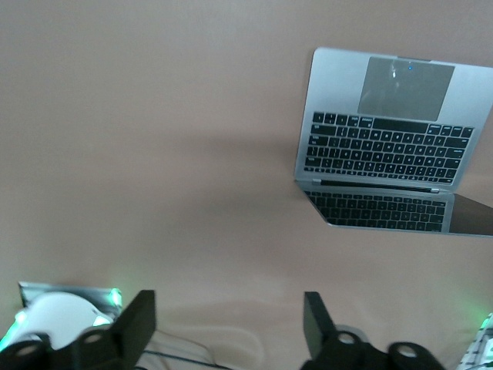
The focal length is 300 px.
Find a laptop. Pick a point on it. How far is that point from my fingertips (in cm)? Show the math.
Where the fingertips would meet: pixel (230, 301), depth ≈ 16.4 cm
Laptop: pixel (393, 125), depth ≈ 48.4 cm
Forward = object depth - fingertip depth = 48.4 - 16.4 = 32.0 cm
Right of the fingertips ≈ 24.6 cm
Down from the fingertips ≈ -16.5 cm
Straight-line distance = √(forward² + right² + down²) = √(32.0² + 24.6² + (-16.5)²) = 43.6 cm
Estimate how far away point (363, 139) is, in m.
0.491
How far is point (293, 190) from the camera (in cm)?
52.8
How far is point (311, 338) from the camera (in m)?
0.132
